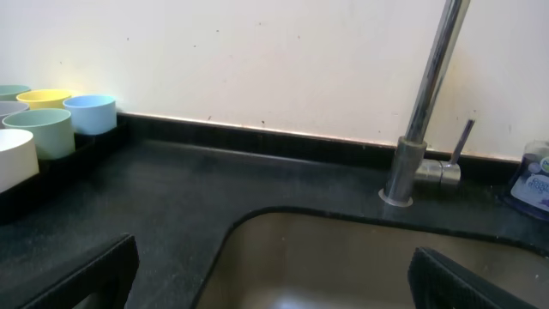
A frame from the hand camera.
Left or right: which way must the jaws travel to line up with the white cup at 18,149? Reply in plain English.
The white cup at 18,149? left.
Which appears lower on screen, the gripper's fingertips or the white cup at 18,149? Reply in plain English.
In the picture, the gripper's fingertips appear lower than the white cup at 18,149.
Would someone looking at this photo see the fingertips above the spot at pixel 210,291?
Yes.
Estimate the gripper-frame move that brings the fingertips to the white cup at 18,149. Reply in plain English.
The gripper should go 29.0 cm to the left, 6.4 cm down and 20.4 cm forward.
